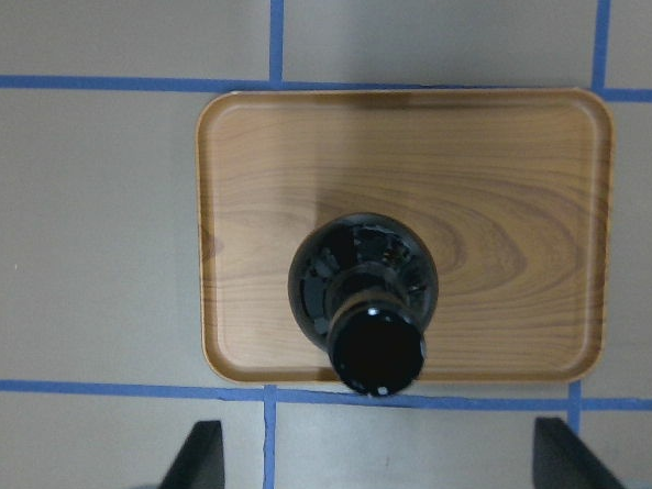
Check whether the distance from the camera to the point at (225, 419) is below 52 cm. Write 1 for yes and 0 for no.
1
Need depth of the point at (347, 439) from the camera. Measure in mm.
It's about 412 mm away.
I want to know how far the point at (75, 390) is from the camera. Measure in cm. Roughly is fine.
About 42 cm.
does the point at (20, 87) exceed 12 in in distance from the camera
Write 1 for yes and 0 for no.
1
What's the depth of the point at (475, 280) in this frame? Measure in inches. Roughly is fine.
About 15 in from the camera.
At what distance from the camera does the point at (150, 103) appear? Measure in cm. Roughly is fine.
About 39 cm from the camera.
